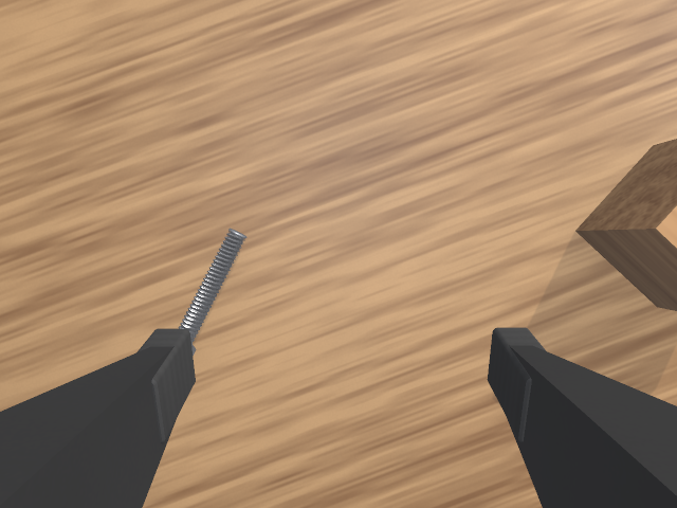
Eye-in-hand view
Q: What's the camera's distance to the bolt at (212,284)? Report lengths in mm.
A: 180
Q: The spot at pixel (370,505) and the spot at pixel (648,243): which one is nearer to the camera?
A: spot at pixel (648,243)
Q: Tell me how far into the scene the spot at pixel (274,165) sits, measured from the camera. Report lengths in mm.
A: 188
